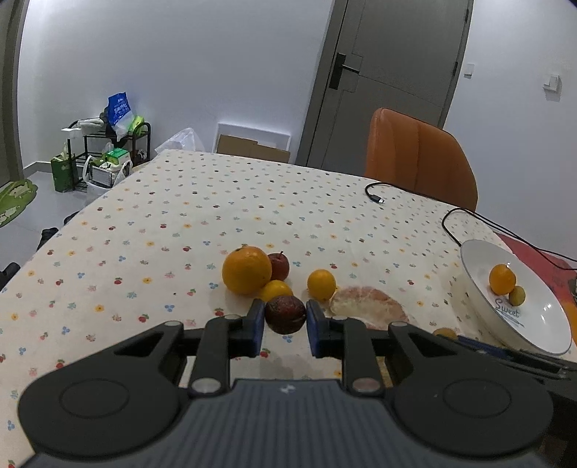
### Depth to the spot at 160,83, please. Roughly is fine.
141 cm

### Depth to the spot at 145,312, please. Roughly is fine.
17 cm

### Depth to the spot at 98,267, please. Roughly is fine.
19 cm

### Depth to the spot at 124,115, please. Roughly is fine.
139 cm

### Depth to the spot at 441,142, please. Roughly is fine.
69 cm

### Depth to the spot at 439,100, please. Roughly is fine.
143 cm

